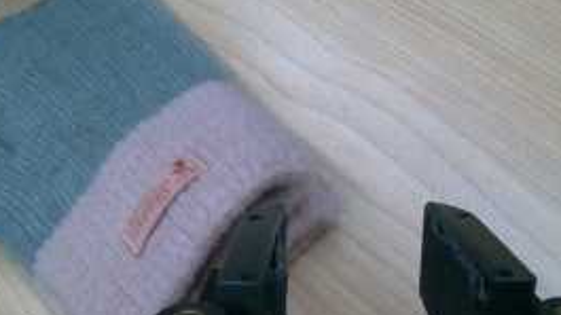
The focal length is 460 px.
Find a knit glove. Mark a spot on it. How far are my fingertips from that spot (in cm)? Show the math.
Where the fingertips would meet: at (353, 235), depth ≈ 11.2 cm
Knit glove: at (113, 159), depth ≈ 14.1 cm
Forward = object depth - fingertip depth = 14.1 - 11.2 = 2.9 cm
Right of the fingertips ≈ -7.1 cm
Down from the fingertips ≈ -2.2 cm
Total distance = √(forward² + right² + down²) = √(2.9² + (-7.1)² + (-2.2)²) = 8.0 cm
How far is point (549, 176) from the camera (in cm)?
16.4
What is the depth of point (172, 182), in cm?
13.0
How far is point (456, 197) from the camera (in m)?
0.163
